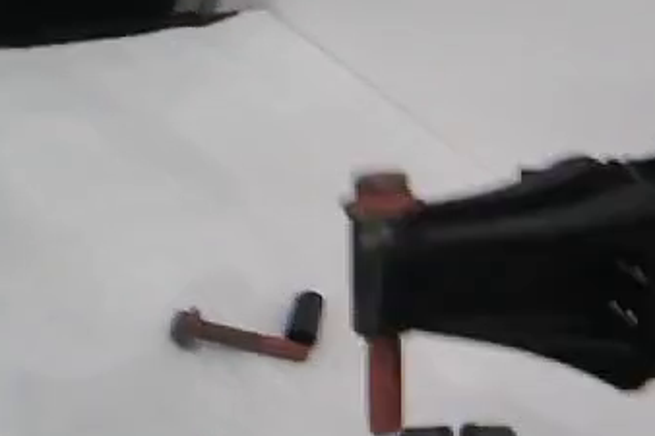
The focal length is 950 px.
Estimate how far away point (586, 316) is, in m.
0.26
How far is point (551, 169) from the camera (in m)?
0.28
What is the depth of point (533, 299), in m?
0.26
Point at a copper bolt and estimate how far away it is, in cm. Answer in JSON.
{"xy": [187, 330], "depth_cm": 47.3}
